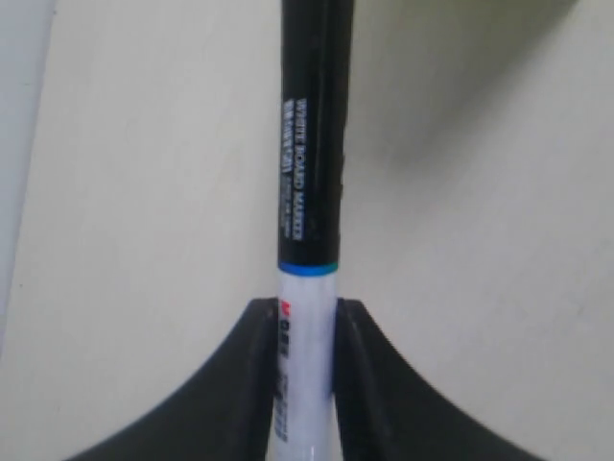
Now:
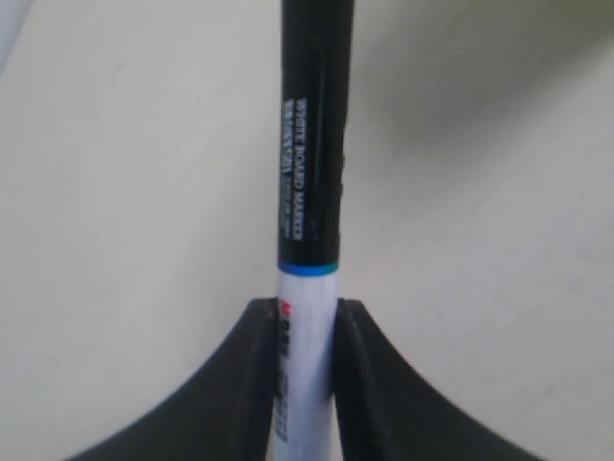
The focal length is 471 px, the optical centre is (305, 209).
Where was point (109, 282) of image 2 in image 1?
[180, 312]
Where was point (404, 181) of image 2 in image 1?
[417, 156]
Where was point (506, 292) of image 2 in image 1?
[533, 232]
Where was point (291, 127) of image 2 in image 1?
moved
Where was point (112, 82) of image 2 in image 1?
[141, 135]
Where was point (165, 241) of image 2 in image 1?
[219, 263]
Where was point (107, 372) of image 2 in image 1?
hidden
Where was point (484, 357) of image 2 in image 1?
[528, 296]
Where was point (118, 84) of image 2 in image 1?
[146, 136]
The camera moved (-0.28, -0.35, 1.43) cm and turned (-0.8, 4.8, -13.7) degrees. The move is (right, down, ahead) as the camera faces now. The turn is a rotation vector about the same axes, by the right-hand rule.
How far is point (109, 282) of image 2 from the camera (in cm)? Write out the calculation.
Match in image 1: (180, 312)
Lens distortion: small
Corrected for the turn = (180, 312) rotated by (0.8, -4.8, 13.7) degrees = (117, 270)
Disparity in y = 270 − 282 = -12 px
Pixels from centre = 270 − 209 = 61 px
Depth = (focal length × move down − pixels from centre × move ahead) / disparity = (471 × (-0.35) − 61 × 1.43) / (-12) = (-164.85 − 87.23) / (-12) = -252.08 / (-12) = 21.0 cm
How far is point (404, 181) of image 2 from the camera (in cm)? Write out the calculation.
Match in image 1: (417, 156)
Lens distortion: small
Corrected for the turn = (417, 156) rotated by (0.8, -4.8, 13.7) degrees = (386, 173)
Disparity in x = 386 − 404 = -18 px
Pixels from centre = 386 − 305 = 81 px
Depth = (focal length × move right − pixels from centre × move ahead) / disparity = (471 × (-0.28) − 81 × 1.43) / (-18) = (-131.88 − 115.83) / (-18) = -247.71 / (-18) = 13.8 cm
